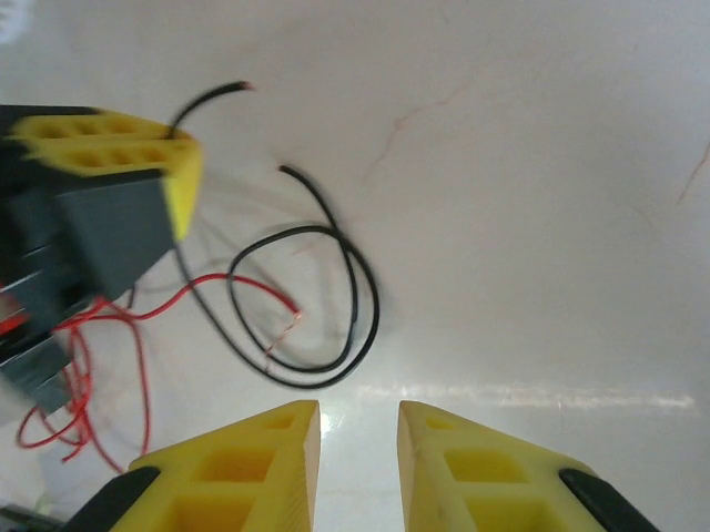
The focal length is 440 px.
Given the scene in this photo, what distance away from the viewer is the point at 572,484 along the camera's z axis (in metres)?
0.060

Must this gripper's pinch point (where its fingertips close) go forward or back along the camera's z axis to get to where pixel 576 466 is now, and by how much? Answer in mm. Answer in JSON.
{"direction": "back", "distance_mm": 28}

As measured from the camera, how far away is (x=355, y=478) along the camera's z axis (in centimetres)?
22.5

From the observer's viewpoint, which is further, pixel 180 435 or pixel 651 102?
pixel 180 435

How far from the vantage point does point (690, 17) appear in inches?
5.12

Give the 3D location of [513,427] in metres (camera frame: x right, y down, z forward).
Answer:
(0.066, 0.067, 0.180)

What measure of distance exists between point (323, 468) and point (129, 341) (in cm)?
16.5

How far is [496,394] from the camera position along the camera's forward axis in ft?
0.592

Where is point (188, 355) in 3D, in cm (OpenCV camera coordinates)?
(-10.4, 5.6, 27.4)

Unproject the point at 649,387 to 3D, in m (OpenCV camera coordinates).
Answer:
(0.105, 0.043, 0.153)

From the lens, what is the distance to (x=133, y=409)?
31.5cm

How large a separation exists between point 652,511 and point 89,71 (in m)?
0.365

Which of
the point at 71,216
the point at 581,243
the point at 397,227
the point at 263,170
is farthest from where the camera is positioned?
the point at 263,170

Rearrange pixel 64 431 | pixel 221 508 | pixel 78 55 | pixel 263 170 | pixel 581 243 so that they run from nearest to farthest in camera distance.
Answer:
pixel 221 508
pixel 581 243
pixel 263 170
pixel 78 55
pixel 64 431

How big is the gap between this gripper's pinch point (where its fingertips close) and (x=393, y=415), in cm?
12.1

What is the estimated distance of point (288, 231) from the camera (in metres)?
0.215

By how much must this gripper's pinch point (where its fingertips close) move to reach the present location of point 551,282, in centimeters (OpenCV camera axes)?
(7.3, -2.8, 6.8)

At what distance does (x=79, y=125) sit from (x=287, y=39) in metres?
0.096

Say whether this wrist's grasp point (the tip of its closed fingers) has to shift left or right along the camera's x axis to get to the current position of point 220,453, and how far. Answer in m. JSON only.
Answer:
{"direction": "left", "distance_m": 0.023}

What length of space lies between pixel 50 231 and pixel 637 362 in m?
0.201

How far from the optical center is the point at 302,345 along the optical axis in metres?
0.227

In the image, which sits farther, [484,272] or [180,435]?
[180,435]

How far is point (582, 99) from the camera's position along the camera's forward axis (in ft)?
0.482

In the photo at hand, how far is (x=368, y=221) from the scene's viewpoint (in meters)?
0.195

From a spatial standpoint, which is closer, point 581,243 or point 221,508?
point 221,508

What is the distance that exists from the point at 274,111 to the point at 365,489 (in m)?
0.195
